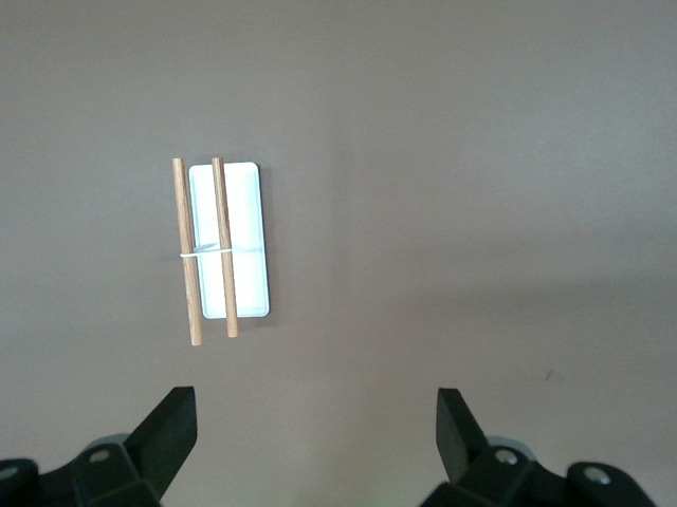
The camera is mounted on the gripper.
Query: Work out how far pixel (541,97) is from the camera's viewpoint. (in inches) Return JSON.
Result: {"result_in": 24.0}
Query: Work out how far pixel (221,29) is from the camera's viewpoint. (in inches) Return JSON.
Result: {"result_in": 23.9}
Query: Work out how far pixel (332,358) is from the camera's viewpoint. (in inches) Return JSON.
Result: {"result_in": 26.2}
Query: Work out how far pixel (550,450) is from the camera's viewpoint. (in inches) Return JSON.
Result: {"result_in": 26.6}
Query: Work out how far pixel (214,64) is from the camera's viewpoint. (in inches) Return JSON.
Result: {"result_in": 24.1}
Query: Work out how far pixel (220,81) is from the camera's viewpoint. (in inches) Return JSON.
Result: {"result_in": 24.2}
